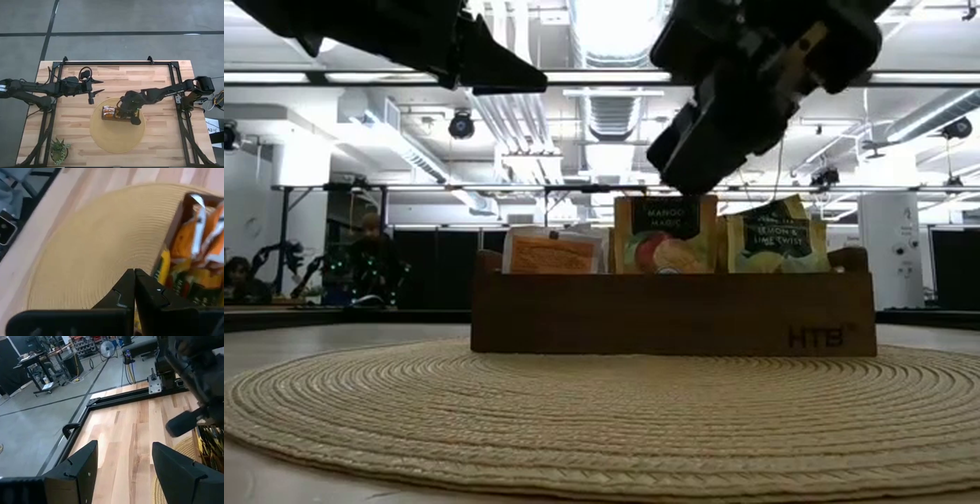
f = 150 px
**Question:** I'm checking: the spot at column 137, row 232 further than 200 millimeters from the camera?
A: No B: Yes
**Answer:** B: Yes

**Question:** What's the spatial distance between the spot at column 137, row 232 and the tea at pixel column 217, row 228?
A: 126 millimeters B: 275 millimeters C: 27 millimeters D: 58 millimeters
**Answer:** A: 126 millimeters

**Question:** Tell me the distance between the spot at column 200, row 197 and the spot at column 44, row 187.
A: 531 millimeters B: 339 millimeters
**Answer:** B: 339 millimeters

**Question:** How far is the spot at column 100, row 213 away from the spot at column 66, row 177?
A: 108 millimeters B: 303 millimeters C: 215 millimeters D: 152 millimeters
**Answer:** D: 152 millimeters

